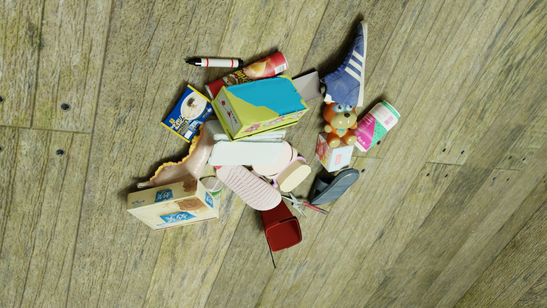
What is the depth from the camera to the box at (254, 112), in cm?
99.2
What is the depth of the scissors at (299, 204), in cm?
140.0
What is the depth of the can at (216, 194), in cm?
118.4
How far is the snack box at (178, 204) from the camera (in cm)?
109.1
